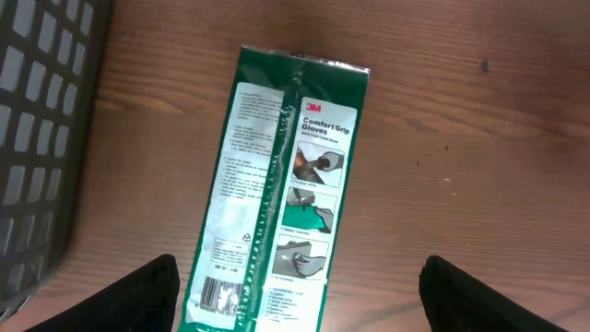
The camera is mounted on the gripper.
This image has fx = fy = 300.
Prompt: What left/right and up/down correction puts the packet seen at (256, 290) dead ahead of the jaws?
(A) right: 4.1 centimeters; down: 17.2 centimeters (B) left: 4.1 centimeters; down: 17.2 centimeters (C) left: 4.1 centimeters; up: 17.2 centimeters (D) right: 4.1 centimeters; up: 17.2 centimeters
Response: (B) left: 4.1 centimeters; down: 17.2 centimeters

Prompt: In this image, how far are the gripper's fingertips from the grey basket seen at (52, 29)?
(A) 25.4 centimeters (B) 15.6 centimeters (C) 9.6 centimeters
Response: (A) 25.4 centimeters

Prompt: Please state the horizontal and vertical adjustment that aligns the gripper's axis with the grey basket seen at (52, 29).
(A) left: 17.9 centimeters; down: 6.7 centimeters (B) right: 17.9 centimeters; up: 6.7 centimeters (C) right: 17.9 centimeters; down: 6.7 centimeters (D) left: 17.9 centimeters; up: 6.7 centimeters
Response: (D) left: 17.9 centimeters; up: 6.7 centimeters

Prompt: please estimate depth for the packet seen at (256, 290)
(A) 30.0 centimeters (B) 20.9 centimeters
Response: (A) 30.0 centimeters

